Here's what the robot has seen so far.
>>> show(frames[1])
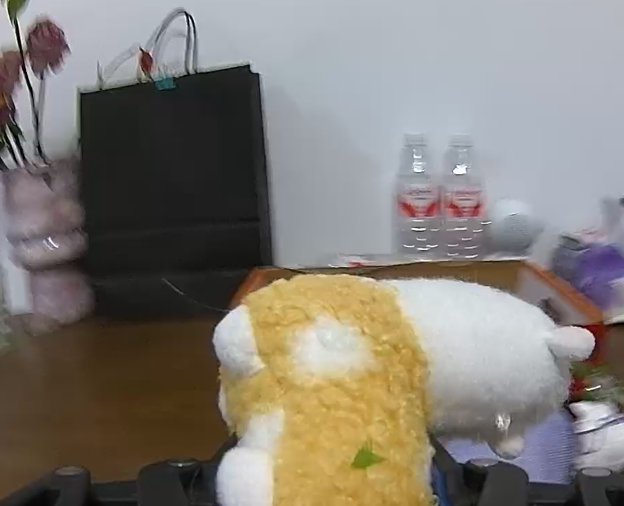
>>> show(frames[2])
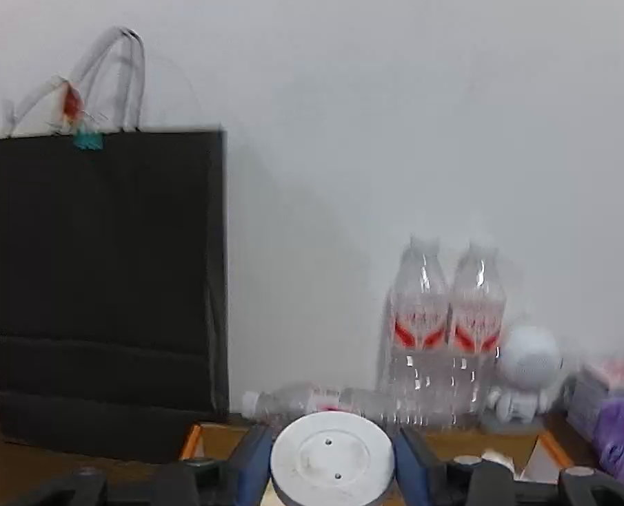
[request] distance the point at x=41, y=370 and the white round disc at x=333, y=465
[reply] 44.6 centimeters.
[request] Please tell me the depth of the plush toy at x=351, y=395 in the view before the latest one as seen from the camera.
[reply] 11.3 centimeters.
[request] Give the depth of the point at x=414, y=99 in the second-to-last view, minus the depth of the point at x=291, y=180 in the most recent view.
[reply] 17.8 centimeters.
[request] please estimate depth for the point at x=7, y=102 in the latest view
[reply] 51.9 centimeters.
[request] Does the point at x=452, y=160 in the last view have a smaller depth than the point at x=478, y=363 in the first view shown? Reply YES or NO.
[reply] NO.
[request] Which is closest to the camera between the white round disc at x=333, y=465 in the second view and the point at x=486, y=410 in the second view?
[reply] The white round disc at x=333, y=465 in the second view.
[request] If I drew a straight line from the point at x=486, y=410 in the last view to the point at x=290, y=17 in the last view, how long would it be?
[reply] 51.6 centimeters.
